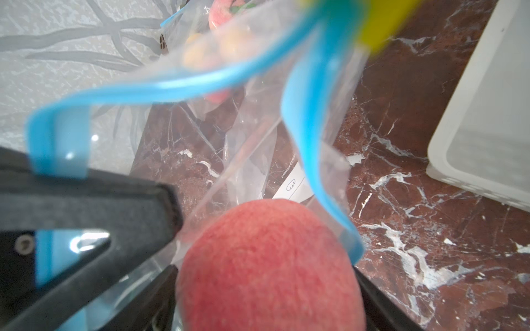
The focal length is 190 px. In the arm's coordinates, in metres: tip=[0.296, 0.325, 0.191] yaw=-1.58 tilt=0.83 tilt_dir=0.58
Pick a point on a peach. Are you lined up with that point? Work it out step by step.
Peach: pixel (269, 266)
Going straight down, the gripper lands at: (259, 272)
Offset right in the image ≈ 0.020 m
Offset up in the image ≈ 0.011 m
Image right, in the arm's axes = (cos(yaw), sin(yaw)) = (cos(-1.58), sin(-1.58)) = (-0.009, -1.000)
Image up, in the arm's axes = (-sin(yaw), cos(yaw)) = (1.000, -0.009)
Move = offset right × image right + offset up × image up = 0.020 × (-0.009, -1.000) + 0.011 × (1.000, -0.009) = (0.011, -0.020) m
Goal = tip + move = (0.296, 0.325) + (0.011, -0.020) = (0.307, 0.305) m
Length of the move = √(0.011² + (-0.020)²) = 0.023 m
Lined up (within 0.02 m)? 0.023 ≥ 0.02, so no
